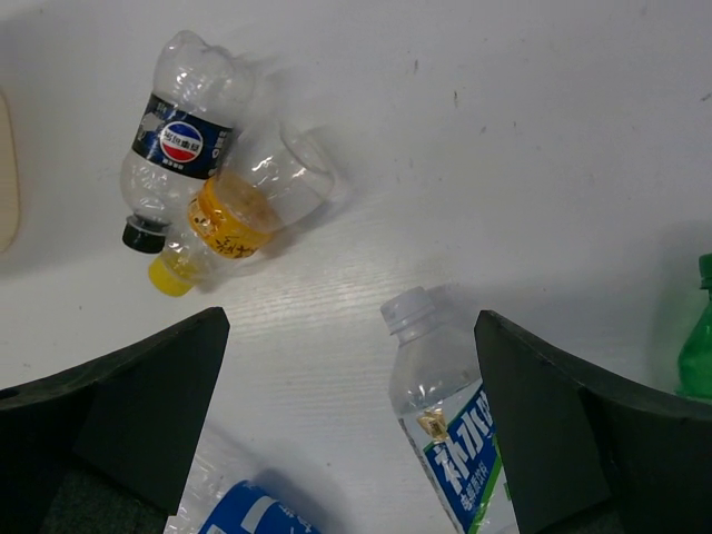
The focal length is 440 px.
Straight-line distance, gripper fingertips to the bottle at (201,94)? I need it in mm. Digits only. 209
